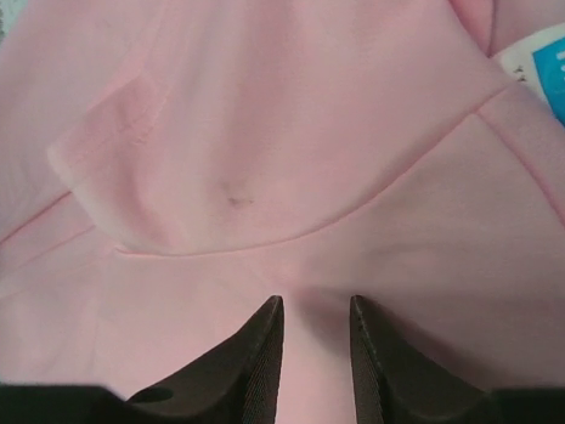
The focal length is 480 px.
For my depth test, please say which of the spot at pixel (263,340) and the spot at pixel (216,84) is the farther object.
the spot at pixel (216,84)
Give me the range from the camera to the spot at pixel (457,222). Measure in inches. No need to be exact.
5 in
closest to cam between the spot at pixel (221,366) and the spot at pixel (524,264)?
the spot at pixel (221,366)
How far off is the spot at pixel (411,164) from whoever took this picture, in inches? No need to be exact.
5 in
Find out if the spot at pixel (519,52) is farther than 7.7 in from the camera
(yes/no)
no
